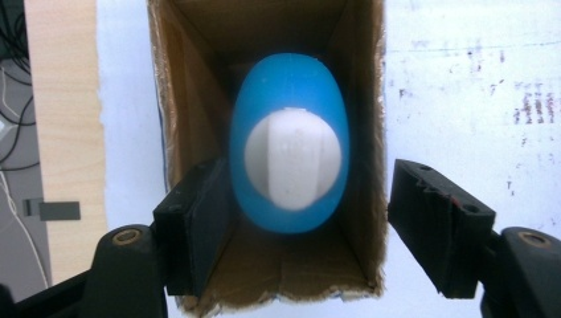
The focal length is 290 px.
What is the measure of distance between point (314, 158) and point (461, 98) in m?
0.277

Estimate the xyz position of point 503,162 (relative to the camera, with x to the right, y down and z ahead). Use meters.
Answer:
(0.224, 0.003, 0.287)

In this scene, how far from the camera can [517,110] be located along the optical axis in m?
0.283

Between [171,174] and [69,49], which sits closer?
[171,174]

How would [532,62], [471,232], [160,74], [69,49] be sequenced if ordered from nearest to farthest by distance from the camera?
[471,232] → [160,74] → [532,62] → [69,49]

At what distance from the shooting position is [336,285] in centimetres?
13.2

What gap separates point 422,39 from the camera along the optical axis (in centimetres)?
28.0

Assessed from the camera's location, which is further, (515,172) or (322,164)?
(515,172)

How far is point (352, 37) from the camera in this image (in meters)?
0.154

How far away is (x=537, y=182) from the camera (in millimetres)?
288

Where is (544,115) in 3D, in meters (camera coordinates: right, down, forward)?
(0.262, -0.043, 0.283)

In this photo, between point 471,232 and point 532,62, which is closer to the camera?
point 471,232

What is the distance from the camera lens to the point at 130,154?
0.981 ft

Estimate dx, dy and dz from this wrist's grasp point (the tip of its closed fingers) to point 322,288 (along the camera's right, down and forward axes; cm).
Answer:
(0.9, 5.1, 1.6)

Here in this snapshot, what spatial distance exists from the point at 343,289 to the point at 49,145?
1.149 ft

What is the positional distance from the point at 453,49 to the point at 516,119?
0.312 ft

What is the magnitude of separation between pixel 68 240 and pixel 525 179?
49.6 centimetres

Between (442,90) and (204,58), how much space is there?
23.1 cm

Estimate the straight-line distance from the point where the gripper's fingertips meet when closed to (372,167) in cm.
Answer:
3.4

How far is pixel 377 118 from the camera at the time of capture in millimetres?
125

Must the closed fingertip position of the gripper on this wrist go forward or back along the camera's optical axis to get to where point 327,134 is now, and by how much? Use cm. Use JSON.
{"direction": "back", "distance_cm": 3.8}

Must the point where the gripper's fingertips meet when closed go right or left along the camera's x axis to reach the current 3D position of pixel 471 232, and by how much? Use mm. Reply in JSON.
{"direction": "right", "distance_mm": 36}

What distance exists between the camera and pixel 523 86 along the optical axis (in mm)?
282

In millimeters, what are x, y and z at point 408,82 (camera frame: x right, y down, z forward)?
(126, -76, 283)

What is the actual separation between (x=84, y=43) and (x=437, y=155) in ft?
1.276

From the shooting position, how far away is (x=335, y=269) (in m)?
0.143

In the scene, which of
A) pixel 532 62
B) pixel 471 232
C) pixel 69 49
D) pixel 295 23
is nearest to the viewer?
pixel 471 232
